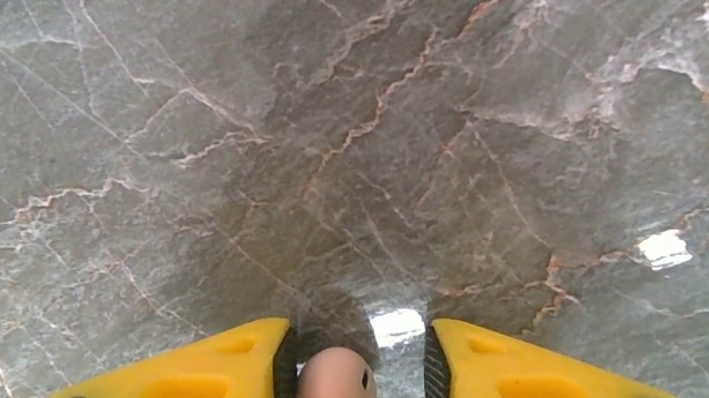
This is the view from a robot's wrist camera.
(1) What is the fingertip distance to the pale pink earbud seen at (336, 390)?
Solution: ~1.2 cm
